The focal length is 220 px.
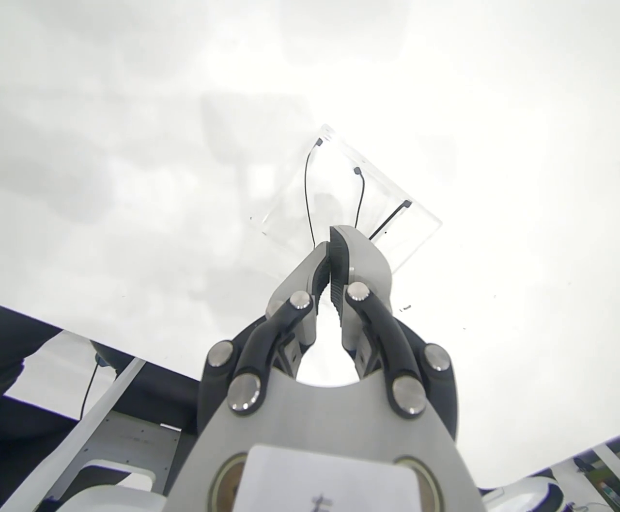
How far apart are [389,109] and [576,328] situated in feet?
1.08

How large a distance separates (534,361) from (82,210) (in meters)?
0.48

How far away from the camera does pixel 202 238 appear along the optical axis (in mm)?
170

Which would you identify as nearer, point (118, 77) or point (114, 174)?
point (118, 77)

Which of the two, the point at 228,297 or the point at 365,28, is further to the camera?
the point at 228,297

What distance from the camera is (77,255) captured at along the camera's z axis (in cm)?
16.7

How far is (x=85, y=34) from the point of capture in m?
0.12

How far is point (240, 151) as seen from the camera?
14.6cm

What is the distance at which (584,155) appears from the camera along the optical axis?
0.544ft

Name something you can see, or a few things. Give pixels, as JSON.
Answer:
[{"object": "clear tray", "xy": [421, 220]}]

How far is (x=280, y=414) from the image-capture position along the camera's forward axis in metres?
0.06

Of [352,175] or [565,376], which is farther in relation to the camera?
[565,376]

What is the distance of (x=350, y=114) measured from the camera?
0.14 m

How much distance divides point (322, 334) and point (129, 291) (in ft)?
0.58

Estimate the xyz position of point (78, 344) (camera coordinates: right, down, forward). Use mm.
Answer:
(-1191, 497, 1027)

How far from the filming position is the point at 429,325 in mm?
230

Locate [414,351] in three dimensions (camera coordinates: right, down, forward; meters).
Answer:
(0.029, 0.038, 0.072)

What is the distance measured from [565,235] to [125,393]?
2.823 ft
